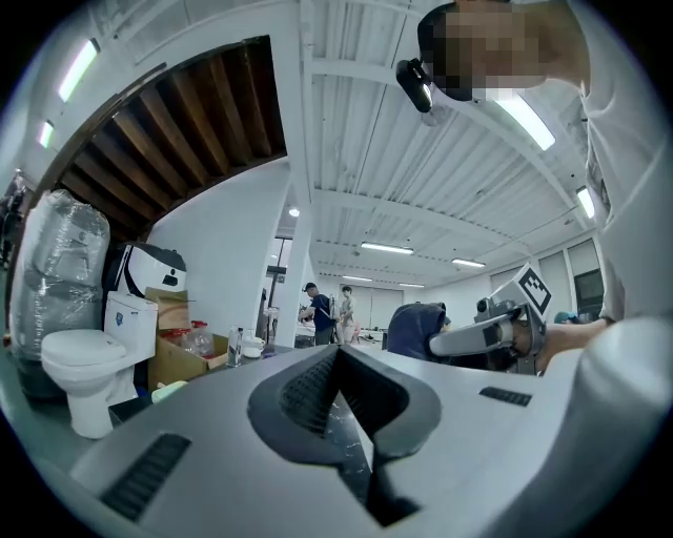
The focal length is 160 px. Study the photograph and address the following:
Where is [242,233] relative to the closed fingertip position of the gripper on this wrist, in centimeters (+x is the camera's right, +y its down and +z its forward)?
(-94.3, -39.0, 131.0)

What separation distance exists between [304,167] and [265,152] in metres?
0.48

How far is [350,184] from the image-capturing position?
2.17 meters

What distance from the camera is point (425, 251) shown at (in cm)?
397.6

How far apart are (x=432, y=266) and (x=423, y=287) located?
3.524 ft

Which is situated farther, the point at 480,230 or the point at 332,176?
the point at 480,230

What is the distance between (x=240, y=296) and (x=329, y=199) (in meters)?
1.84

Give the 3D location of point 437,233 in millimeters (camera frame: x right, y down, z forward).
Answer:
(2189, -738, 3068)

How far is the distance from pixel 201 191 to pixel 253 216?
759 mm

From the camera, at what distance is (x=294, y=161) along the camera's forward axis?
1569 mm

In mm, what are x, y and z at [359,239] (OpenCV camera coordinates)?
(542, -703, 3817)

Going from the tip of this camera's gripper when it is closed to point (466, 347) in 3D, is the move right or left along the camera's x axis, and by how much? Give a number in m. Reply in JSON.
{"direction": "right", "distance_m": 0.124}

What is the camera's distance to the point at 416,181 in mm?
1918

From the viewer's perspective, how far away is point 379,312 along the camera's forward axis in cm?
480.6

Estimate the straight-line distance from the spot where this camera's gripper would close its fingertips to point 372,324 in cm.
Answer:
500.8

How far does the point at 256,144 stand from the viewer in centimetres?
135.4

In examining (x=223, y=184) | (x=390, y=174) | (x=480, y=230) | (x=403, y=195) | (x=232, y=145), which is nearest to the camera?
(x=232, y=145)

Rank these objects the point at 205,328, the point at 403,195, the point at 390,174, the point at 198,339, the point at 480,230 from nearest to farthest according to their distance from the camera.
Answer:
the point at 198,339
the point at 205,328
the point at 390,174
the point at 403,195
the point at 480,230

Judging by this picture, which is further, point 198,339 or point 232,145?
point 232,145

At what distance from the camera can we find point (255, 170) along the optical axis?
1642mm

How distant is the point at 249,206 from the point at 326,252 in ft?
10.14

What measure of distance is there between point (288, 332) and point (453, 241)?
3.90 meters

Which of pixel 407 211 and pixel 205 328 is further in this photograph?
pixel 407 211

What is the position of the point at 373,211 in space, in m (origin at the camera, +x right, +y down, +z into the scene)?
(0.590, -0.899, 2.426)

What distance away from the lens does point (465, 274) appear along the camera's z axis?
4350mm

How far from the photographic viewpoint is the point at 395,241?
3638 mm

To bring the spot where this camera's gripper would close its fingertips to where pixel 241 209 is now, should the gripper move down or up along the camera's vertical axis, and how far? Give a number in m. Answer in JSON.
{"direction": "up", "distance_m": 0.672}
